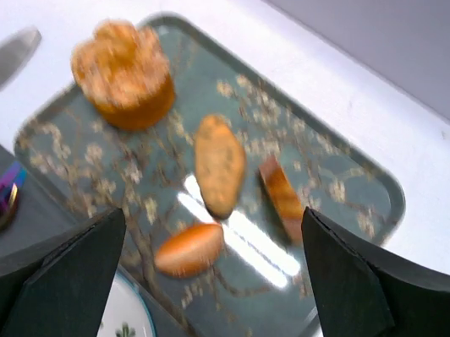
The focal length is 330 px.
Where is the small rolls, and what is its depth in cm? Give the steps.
Location: (218, 165)
Endpoints: (219, 114), (222, 218)
Apparent size = sqrt((222 - 219)^2 + (218 - 114)^2) = 104 px
Physical size ≈ 13.2 cm
Distance from the camera = focal length * physical size / apparent size = 330 * 13.2 / 104 = 41.9 cm
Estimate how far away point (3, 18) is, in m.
0.514
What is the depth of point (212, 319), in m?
0.381
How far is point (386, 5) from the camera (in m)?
0.394
